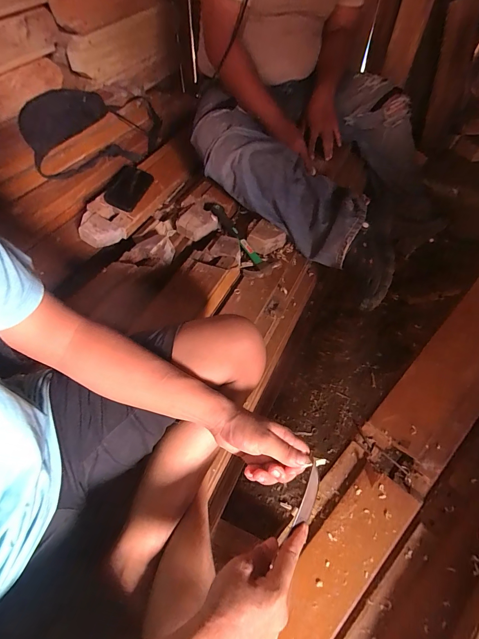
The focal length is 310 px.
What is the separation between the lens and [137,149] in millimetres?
1095

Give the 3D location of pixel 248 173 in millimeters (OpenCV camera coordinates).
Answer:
(24, -375, 811)

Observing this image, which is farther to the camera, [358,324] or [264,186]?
[358,324]

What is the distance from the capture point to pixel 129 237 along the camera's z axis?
926mm

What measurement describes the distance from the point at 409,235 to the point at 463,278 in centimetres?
26.4

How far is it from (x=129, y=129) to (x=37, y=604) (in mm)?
1224

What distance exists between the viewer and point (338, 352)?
1037mm

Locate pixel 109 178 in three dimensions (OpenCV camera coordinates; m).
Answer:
(-0.417, -0.451, 1.013)

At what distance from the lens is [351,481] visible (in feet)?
1.64

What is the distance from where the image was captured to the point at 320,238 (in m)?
0.78

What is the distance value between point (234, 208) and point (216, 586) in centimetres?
87.6

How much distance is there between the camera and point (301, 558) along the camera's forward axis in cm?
45.7

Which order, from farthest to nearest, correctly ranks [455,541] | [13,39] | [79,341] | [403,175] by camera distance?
[403,175] > [13,39] > [455,541] > [79,341]

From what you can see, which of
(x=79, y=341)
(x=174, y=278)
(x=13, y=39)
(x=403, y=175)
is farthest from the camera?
(x=403, y=175)

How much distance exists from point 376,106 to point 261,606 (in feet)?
4.28

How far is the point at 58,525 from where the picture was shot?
1.181ft

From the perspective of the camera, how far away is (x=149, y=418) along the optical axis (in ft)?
1.36

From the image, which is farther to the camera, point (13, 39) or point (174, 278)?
point (13, 39)

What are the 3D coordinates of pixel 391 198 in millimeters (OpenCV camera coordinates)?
(569, -453, 1169)

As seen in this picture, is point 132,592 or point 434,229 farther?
point 434,229

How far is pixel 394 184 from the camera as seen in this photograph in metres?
1.15

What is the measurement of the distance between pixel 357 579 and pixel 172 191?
3.473 ft

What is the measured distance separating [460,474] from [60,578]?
0.62 metres
